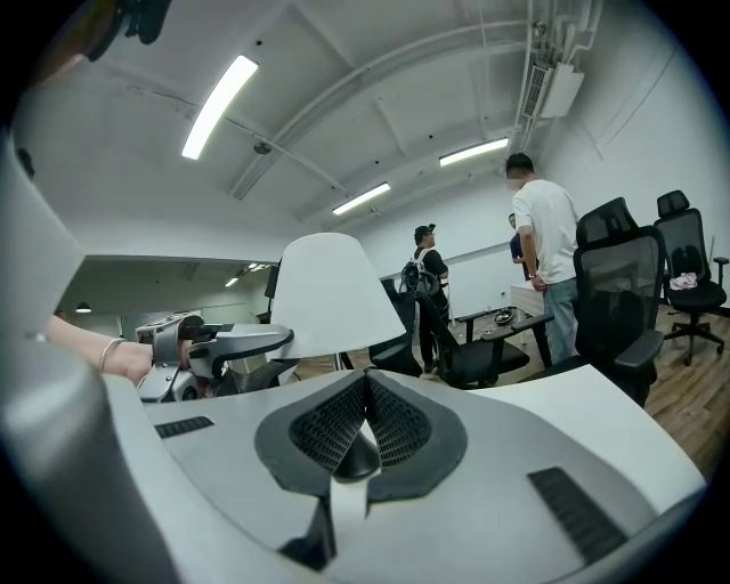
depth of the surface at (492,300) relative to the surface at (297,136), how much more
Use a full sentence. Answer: Depth-wise, the surface at (492,300) exceeds the surface at (297,136) by 1.40m.
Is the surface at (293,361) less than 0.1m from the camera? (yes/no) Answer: no
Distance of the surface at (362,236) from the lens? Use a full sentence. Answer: Seen from the camera, the surface at (362,236) lies at a depth of 4.56m.
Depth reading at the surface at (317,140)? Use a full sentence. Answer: Along the camera's viewing axis, the surface at (317,140) is 2.18m out.
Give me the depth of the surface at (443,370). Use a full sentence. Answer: The surface at (443,370) appears at a camera distance of 1.05m.
